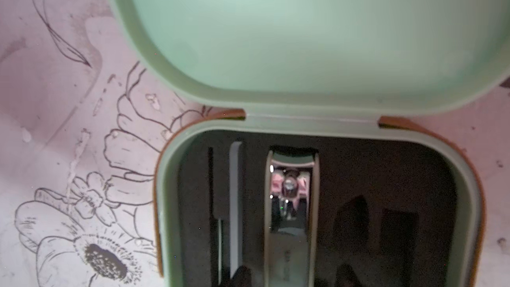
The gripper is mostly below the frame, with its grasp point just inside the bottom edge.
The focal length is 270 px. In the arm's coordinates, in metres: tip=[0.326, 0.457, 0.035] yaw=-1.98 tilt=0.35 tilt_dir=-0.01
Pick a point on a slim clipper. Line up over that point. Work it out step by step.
Slim clipper: at (289, 218)
Going straight down, the gripper lands at: (296, 276)
Error right in the image ≈ -0.002 m
Error up in the image ≈ 0.022 m
Image right, in the arm's axes = (cos(yaw), sin(yaw)) = (cos(-1.98), sin(-1.98)) = (-0.398, -0.917)
Image up, in the arm's axes = (-sin(yaw), cos(yaw)) = (0.917, -0.398)
Move = error right × image right + error up × image up = -0.002 × (-0.398, -0.917) + 0.022 × (0.917, -0.398) = (0.021, -0.007) m
Target = tip + move = (0.326, 0.457) + (0.021, -0.007) = (0.347, 0.450) m
Distance to move = √(0.021² + (-0.007)²) = 0.022 m
Lined up to begin with (within 0.02 m)? 0.022 ≥ 0.02, so no
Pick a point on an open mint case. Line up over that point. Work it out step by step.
Open mint case: at (167, 226)
Going straight down, the gripper lands at: (296, 276)
Error right in the image ≈ -0.047 m
Error up in the image ≈ 0.016 m
Image right, in the arm's axes = (cos(yaw), sin(yaw)) = (cos(-1.98), sin(-1.98)) = (-0.398, -0.917)
Image up, in the arm's axes = (-sin(yaw), cos(yaw)) = (0.917, -0.398)
Move = error right × image right + error up × image up = -0.047 × (-0.398, -0.917) + 0.016 × (0.917, -0.398) = (0.033, 0.037) m
Target = tip + move = (0.326, 0.457) + (0.033, 0.037) = (0.359, 0.494) m
Distance to move = √(0.033² + 0.037²) = 0.050 m
Lined up to begin with (within 0.02 m)? 0.050 ≥ 0.02, so no
